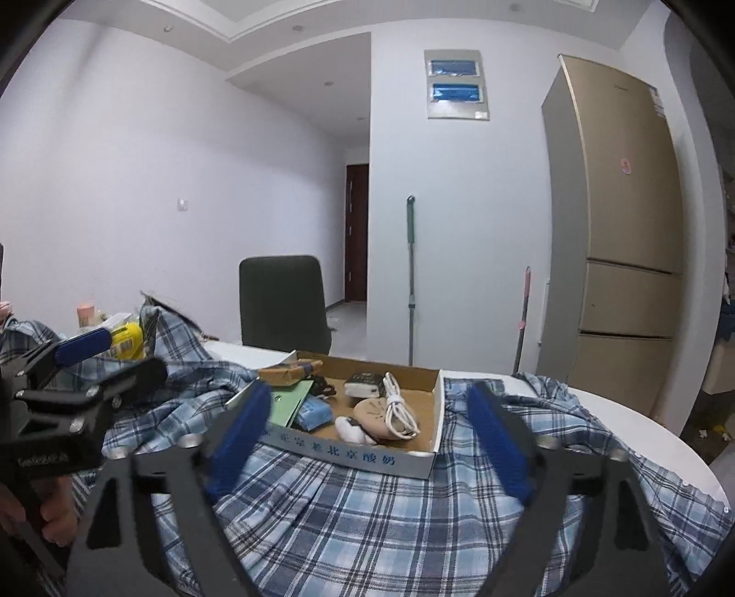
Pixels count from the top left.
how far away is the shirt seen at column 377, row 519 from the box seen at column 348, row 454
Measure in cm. roughly 7.5 cm
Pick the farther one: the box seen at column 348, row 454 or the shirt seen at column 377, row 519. the box
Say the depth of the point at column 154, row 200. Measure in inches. roughly 52.6 in
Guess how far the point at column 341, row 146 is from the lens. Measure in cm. roughly 383.4 cm
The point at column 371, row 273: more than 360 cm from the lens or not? no
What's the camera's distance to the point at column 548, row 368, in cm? roughly 108.0 cm
